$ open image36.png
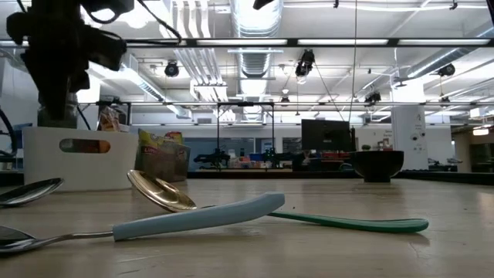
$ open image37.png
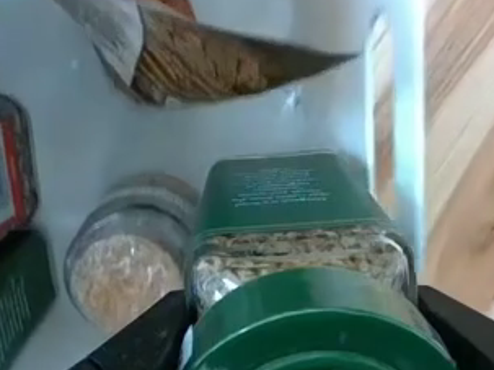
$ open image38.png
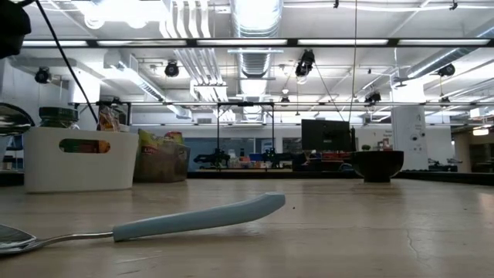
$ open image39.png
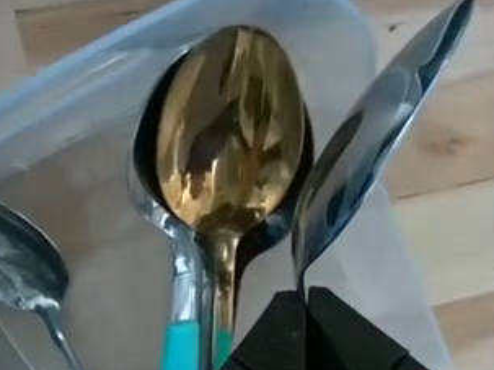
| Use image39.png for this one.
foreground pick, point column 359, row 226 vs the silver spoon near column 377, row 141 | the silver spoon near column 377, row 141 |
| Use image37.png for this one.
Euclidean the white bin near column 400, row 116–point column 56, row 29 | 12.7 centimeters |
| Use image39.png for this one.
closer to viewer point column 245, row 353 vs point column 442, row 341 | point column 245, row 353 |
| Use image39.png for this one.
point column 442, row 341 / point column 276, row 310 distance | 14.6 centimeters |
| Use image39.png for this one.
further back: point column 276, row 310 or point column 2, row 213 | point column 2, row 213 |
